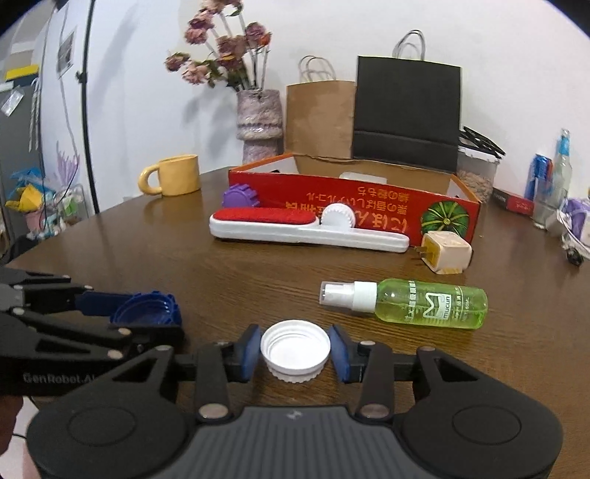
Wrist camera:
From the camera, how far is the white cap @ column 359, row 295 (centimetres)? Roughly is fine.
Its depth is about 19 cm.
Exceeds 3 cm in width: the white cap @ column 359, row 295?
No.
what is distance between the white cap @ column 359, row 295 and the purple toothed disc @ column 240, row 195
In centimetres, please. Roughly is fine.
Close to 23 cm.
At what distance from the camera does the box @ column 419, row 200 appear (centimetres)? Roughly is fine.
28 cm or so.
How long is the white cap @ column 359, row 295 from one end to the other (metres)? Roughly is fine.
Roughly 0.04 m.
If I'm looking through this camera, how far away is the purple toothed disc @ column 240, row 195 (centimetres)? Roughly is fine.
The camera is 35 cm from the purple toothed disc @ column 240, row 195.
